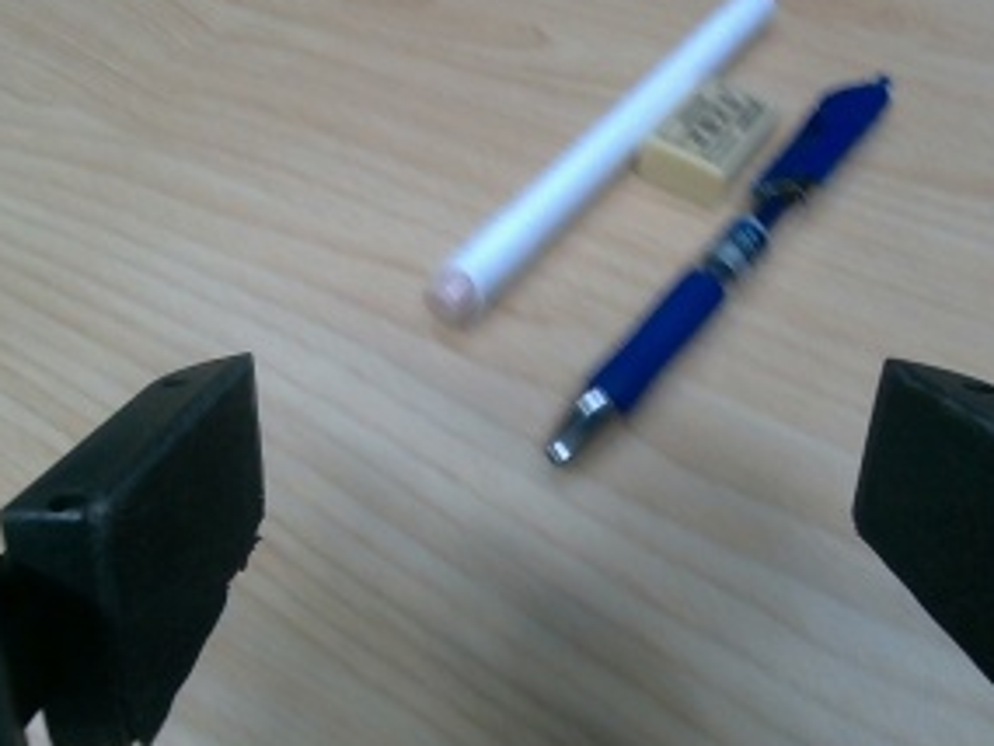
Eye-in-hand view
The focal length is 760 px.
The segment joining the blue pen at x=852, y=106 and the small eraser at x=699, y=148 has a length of two inches.
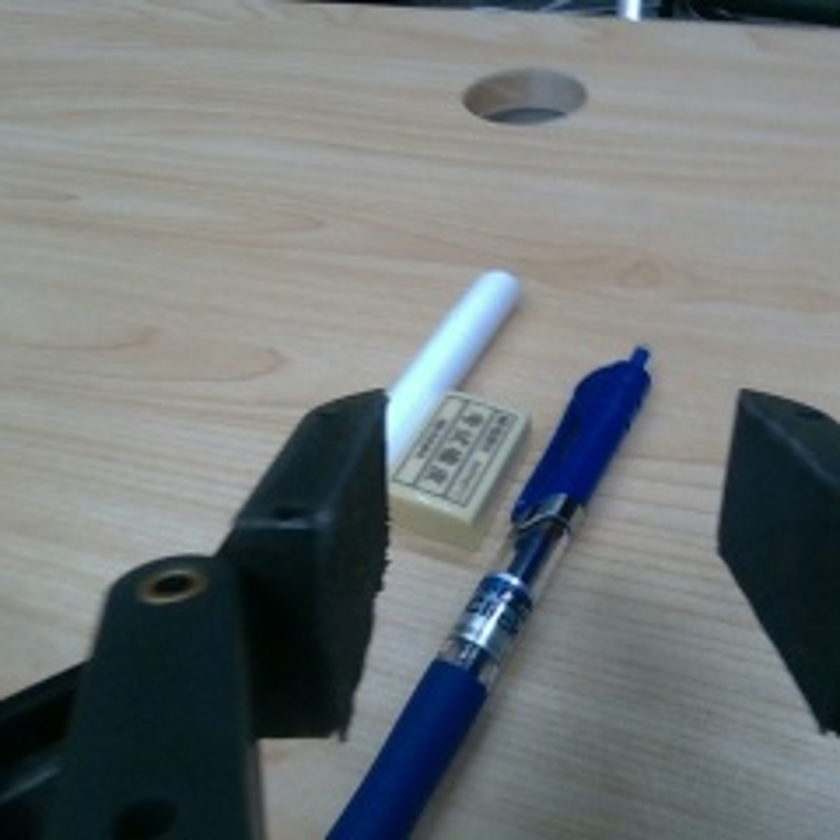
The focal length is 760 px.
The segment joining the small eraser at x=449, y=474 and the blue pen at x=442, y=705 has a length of two inches.
